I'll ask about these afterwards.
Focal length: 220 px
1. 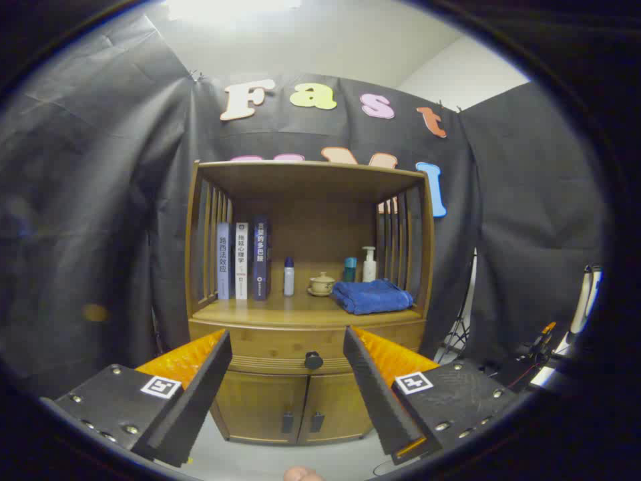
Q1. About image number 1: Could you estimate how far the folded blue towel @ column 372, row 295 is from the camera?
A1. In camera coordinates, the folded blue towel @ column 372, row 295 has a depth of 51.1 centimeters.

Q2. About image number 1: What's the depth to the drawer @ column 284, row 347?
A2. The depth of the drawer @ column 284, row 347 is 39.4 centimeters.

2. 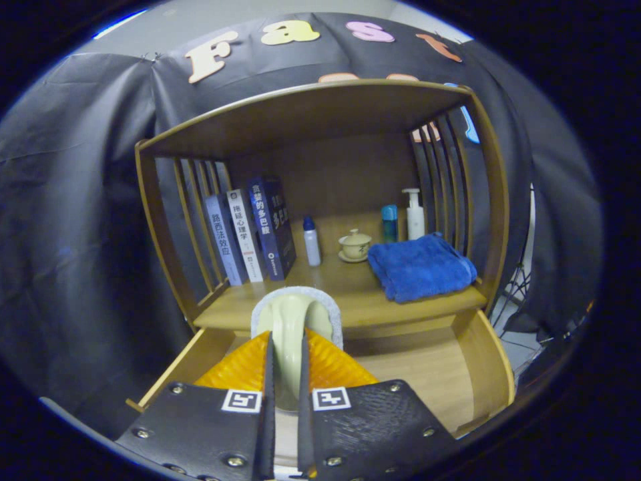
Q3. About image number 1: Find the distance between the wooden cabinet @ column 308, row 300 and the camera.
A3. Along the camera's viewing axis, the wooden cabinet @ column 308, row 300 is 61.1 centimeters out.

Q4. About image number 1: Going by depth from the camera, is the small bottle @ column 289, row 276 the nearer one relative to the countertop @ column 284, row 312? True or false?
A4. False

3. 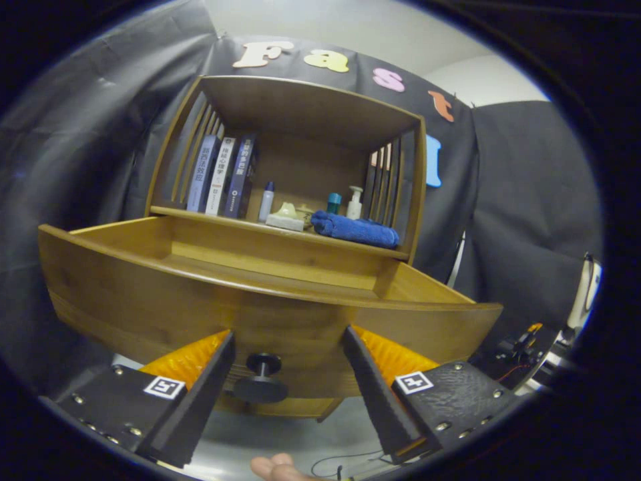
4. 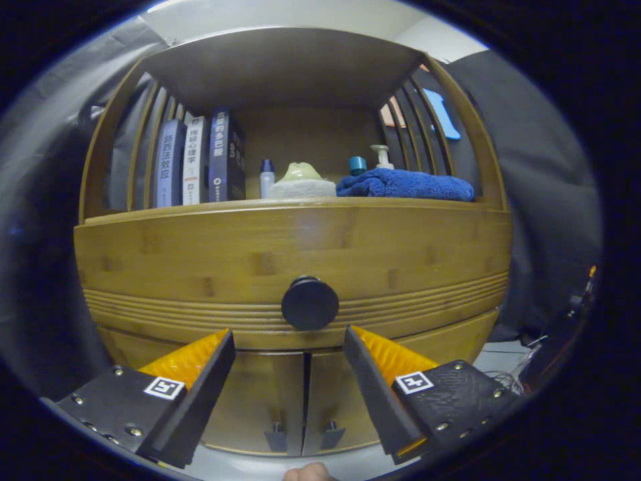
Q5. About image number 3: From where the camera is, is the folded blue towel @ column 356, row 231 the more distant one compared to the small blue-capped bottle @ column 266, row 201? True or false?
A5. False

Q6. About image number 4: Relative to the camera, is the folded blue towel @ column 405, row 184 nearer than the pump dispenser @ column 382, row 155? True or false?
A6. True

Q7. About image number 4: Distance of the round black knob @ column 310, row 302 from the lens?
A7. The round black knob @ column 310, row 302 is at a depth of 14.5 centimeters.

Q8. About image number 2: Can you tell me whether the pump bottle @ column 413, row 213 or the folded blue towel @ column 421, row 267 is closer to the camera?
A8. Of the two, the pump bottle @ column 413, row 213 and the folded blue towel @ column 421, row 267, the one nearest the camera is the folded blue towel.

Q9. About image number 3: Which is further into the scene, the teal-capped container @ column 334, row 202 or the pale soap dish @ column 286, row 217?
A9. Between the teal-capped container @ column 334, row 202 and the pale soap dish @ column 286, row 217, the object deeper in the scene is the teal-capped container.

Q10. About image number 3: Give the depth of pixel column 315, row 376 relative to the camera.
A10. The z-distance from the camera to pixel column 315, row 376 is 14.9 centimeters.

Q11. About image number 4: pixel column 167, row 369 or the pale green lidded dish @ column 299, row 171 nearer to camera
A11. In the comparison between pixel column 167, row 369 and the pale green lidded dish @ column 299, row 171, the closer to the camera is pixel column 167, row 369.

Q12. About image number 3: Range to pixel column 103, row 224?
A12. The estimated depth of pixel column 103, row 224 from the camera is 44.7 centimeters.

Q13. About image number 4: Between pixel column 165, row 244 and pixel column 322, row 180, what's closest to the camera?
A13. Of pixel column 165, row 244 and pixel column 322, row 180, the shallower in depth is pixel column 165, row 244.

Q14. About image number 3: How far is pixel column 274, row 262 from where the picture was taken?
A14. Measured from the camera, pixel column 274, row 262 is 46.4 centimeters away.

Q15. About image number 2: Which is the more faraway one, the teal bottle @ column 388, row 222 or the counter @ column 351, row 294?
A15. Of the teal bottle @ column 388, row 222 and the counter @ column 351, row 294, the camera is farther from the teal bottle.

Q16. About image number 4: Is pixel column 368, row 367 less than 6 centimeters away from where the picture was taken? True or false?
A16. False

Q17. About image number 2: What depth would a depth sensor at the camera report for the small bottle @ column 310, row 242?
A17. From where the picture was taken, the small bottle @ column 310, row 242 is about 53.7 centimeters away.

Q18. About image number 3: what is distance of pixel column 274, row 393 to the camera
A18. By my estimate, pixel column 274, row 393 is 10.3 centimeters from the camera.

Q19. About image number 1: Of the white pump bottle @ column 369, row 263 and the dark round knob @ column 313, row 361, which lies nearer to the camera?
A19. Looking at the white pump bottle @ column 369, row 263 and the dark round knob @ column 313, row 361, what sits nearer the lens is the dark round knob.

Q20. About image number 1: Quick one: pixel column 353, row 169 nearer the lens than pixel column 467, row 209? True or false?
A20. True

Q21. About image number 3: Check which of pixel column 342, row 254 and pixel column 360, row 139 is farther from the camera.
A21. Between pixel column 360, row 139 and pixel column 342, row 254, the one that lies farther from the camera is pixel column 360, row 139.

